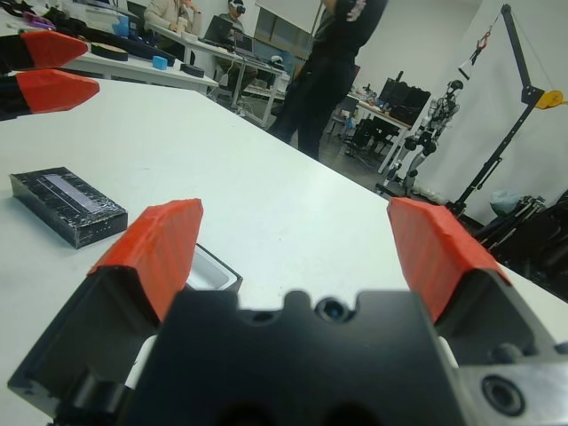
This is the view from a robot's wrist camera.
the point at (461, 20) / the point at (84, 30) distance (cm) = 400
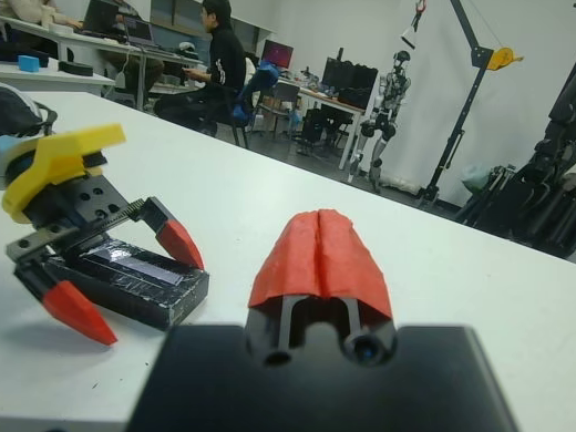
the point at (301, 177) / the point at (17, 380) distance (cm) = 59
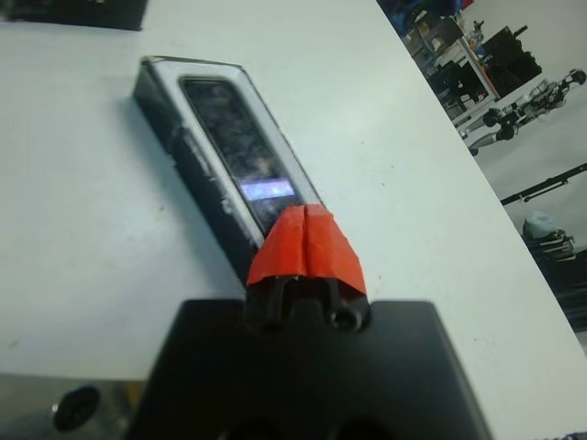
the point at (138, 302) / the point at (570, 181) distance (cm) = 347
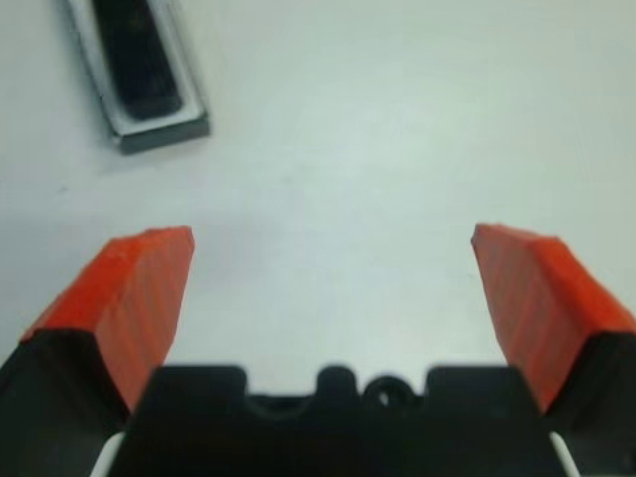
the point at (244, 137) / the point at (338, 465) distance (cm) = 22
